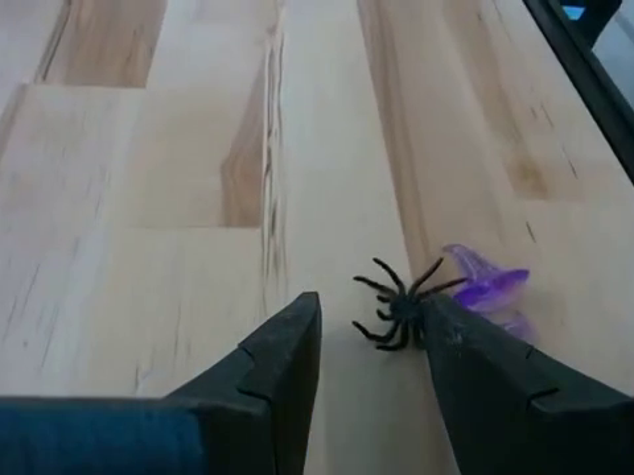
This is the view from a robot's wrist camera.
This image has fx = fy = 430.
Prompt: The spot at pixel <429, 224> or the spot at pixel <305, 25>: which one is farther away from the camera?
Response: the spot at pixel <305, 25>

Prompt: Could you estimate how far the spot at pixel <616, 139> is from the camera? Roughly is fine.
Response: approx. 17 centimetres

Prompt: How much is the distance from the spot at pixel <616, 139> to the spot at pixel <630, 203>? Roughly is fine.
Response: approx. 4 centimetres

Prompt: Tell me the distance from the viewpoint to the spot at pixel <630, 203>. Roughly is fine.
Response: approx. 15 centimetres

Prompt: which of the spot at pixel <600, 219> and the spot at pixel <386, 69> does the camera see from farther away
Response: the spot at pixel <386, 69>

